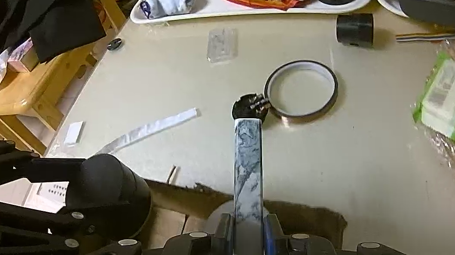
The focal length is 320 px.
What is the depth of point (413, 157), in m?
0.298
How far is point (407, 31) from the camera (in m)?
0.387
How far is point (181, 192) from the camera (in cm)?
26.6
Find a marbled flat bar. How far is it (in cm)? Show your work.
Position in the image: (247, 172)
Edges: (233, 214), (262, 214)
Size in pixels = 262 - 233 = 29 px
True size ~ 1.3 cm
Depth = focal length * true size / size in pixels = 320 * 1.3 / 29 = 14.3 cm
